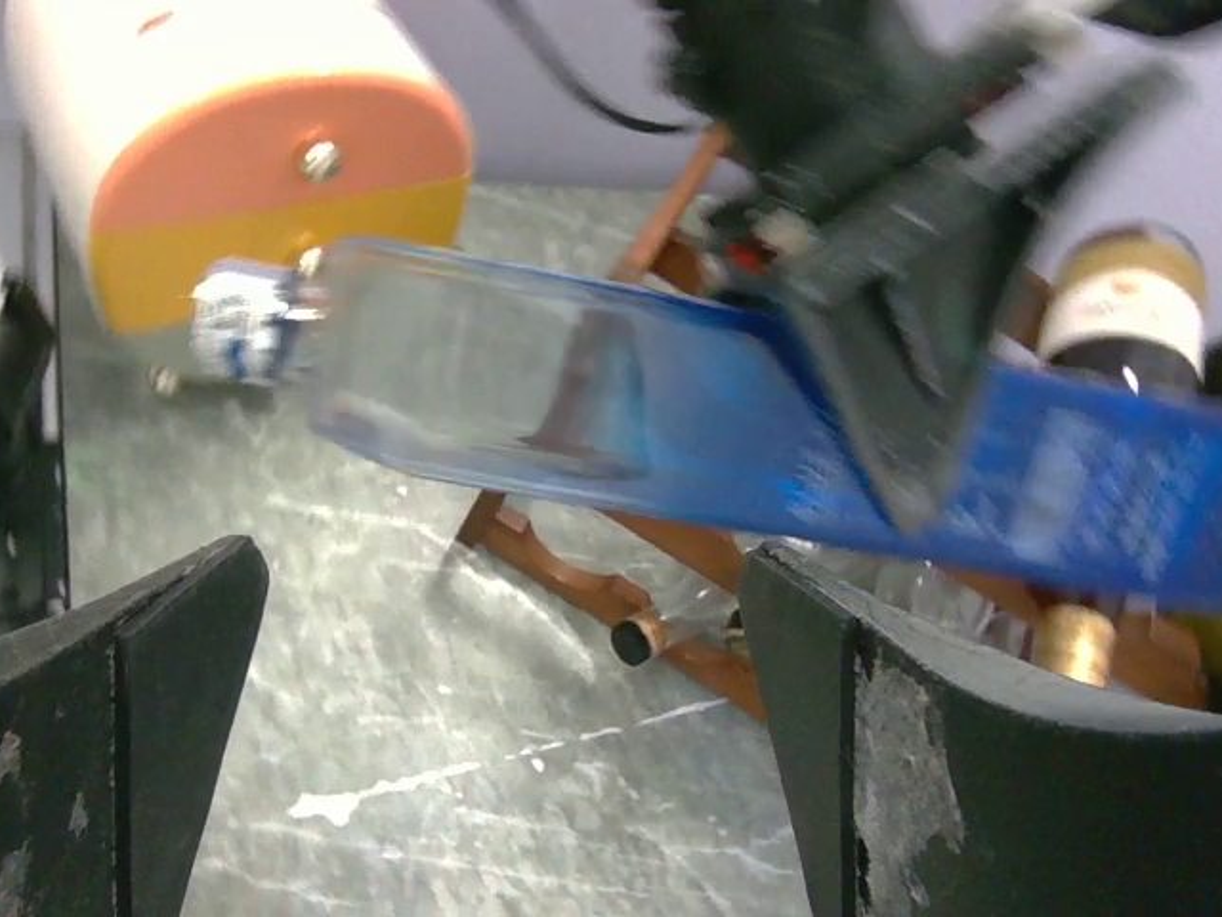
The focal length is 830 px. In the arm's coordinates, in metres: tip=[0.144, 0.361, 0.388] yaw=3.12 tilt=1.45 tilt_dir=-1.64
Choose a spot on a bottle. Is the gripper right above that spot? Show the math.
Bottle: at (1121, 325)
Spot straight below the gripper: (273, 840)
Gap right in the image ≈ 0.356 m
Gap up in the image ≈ 0.224 m
Image right, in the arm's axes = (cos(yaw), sin(yaw)) = (cos(3.12), sin(3.12)) = (-1.000, 0.022)
Image up, in the arm's axes = (-sin(yaw), cos(yaw)) = (-0.022, -1.000)
Move = gap right · image right + gap up · image up = 0.356 · (-1.000, 0.022) + 0.224 · (-0.022, -1.000) = (-0.361, -0.216) m
Goal = tip + move = (0.144, 0.361) + (-0.361, -0.216) = (-0.217, 0.145) m
Length of the move = √((-0.361)² + (-0.216)²) = 0.421 m
Lined up (within 0.02 m)? 0.421 ≥ 0.02, so no
